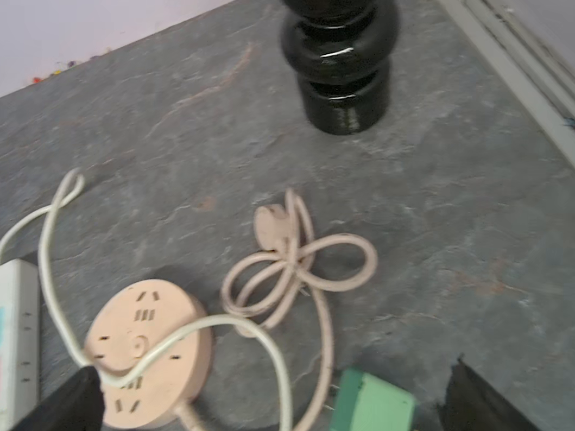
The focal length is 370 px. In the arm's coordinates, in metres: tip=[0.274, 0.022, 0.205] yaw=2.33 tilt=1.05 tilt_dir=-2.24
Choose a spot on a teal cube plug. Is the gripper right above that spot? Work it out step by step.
Teal cube plug: at (371, 423)
Where the gripper would land: (334, 420)
Gap right in the image ≈ 0.023 m
Gap up in the image ≈ -0.002 m
Image right, in the arm's axes = (cos(yaw), sin(yaw)) = (cos(2.33), sin(2.33)) = (-0.688, 0.725)
Image up, in the arm's axes = (-sin(yaw), cos(yaw)) = (-0.725, -0.688)
Move = gap right × image right + gap up × image up = 0.023 × (-0.688, 0.725) + (-0.002) × (-0.725, -0.688) = (-0.014, 0.018) m
New position = tip + move = (0.274, 0.022) + (-0.014, 0.018) = (0.260, 0.040) m
Length of the move = √((-0.014)² + 0.018²) = 0.023 m
Lined up (within 0.02 m)? 0.023 ≥ 0.02, so no
